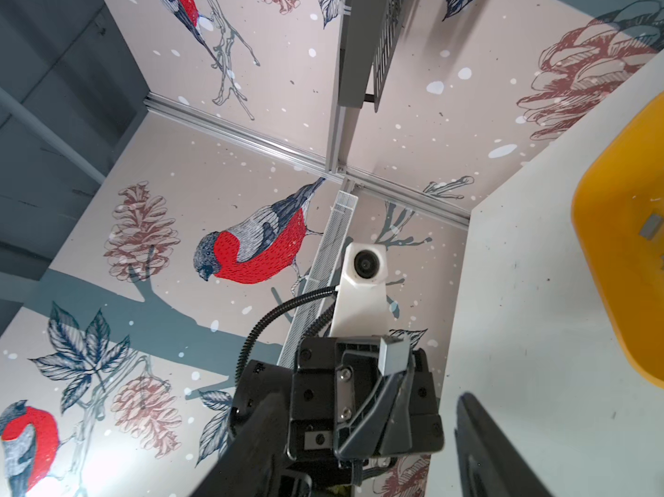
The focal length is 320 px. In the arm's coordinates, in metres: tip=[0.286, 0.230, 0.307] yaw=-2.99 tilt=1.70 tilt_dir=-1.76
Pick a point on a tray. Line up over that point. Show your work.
Tray: pixel (650, 321)
Going straight down, the gripper lands: right of the image
Gap right in the image ≈ 0.052 m, after correcting for the viewing angle (in raw pixels, the point is left of the landing spot)
Gap up in the image ≈ 0.181 m
Image right, in the arm's axes = (cos(yaw), sin(yaw)) = (cos(-2.99), sin(-2.99)) = (-0.989, -0.151)
Image up, in the arm's axes = (-sin(yaw), cos(yaw)) = (0.151, -0.989)
Move = gap right × image right + gap up × image up = 0.052 × (-0.989, -0.151) + 0.181 × (0.151, -0.989) = (-0.024, -0.187) m
Goal = tip + move = (0.286, 0.230) + (-0.024, -0.187) = (0.262, 0.043) m
Length of the move = √((-0.024)² + (-0.187)²) = 0.189 m
Lined up before moving (within 0.02 m)? 0.189 ≥ 0.02, so no
